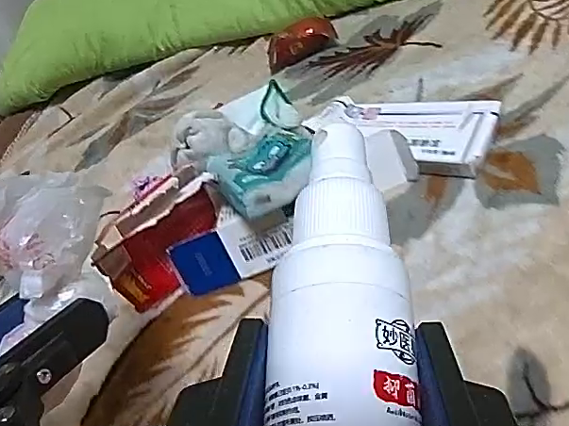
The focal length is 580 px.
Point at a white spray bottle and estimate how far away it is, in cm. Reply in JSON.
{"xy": [344, 337], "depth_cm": 10.2}
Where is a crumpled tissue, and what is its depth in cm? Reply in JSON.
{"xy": [201, 130], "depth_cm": 34.6}
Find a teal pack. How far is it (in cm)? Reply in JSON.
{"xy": [267, 172], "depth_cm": 30.4}
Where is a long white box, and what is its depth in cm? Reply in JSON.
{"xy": [432, 125], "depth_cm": 34.5}
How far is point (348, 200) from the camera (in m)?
0.126
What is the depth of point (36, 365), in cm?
16.2
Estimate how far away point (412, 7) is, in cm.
52.9
